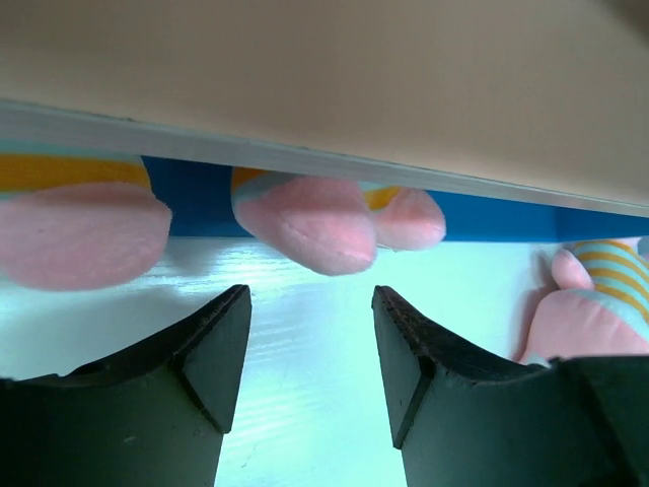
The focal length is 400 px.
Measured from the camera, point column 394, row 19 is 0.067m away.
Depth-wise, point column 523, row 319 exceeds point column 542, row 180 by 0.248m.
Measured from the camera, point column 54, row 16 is 0.039m away.
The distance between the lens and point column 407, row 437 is 0.091m.
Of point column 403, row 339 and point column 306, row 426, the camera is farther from point column 306, row 426.
